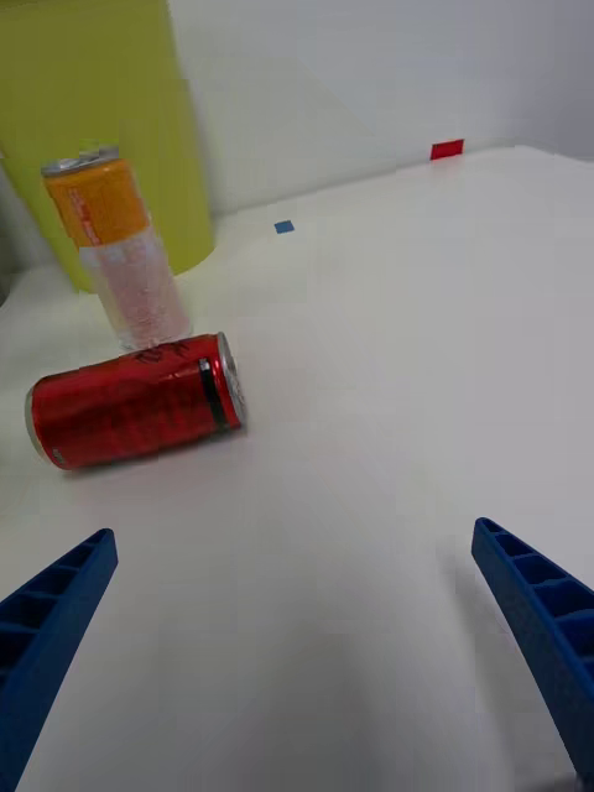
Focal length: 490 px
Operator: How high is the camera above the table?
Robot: About 17.3 cm
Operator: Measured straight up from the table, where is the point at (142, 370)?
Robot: About 5.1 cm
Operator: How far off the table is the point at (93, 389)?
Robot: About 4.9 cm
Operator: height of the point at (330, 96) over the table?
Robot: About 10.0 cm
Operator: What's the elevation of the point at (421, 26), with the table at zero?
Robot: About 14.5 cm
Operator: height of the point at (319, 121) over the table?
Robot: About 7.7 cm
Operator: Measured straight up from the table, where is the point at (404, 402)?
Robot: About 0.0 cm
